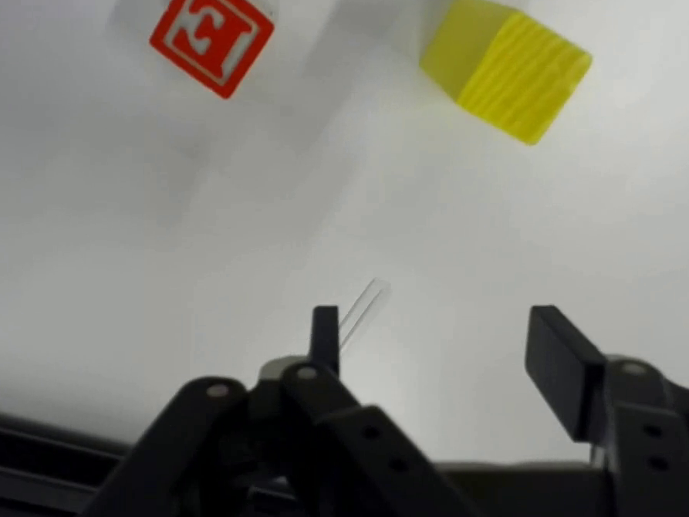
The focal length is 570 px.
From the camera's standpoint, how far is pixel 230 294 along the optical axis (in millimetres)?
254

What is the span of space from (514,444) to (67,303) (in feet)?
0.800

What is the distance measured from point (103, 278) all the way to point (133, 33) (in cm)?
10.5

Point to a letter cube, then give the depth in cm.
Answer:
(212, 39), 16.9 cm

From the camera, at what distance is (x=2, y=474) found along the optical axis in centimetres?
25.9

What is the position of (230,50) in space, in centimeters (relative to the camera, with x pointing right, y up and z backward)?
(-3.5, 6.3, -17.1)

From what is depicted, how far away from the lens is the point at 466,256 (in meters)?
0.251

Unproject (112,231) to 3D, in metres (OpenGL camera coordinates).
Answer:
(-0.097, 0.011, -0.234)

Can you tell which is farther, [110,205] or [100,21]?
[110,205]

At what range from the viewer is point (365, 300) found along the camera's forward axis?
260 mm

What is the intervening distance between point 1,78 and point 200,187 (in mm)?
78

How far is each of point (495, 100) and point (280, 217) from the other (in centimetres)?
10.8

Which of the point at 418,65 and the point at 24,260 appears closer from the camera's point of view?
the point at 418,65

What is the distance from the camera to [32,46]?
0.642 ft

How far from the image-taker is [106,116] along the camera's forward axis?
20.9cm

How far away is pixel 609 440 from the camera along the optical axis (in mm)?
98

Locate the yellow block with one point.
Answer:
[508, 69]

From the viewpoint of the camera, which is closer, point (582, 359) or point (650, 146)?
point (582, 359)

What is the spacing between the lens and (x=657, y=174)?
23.7 centimetres
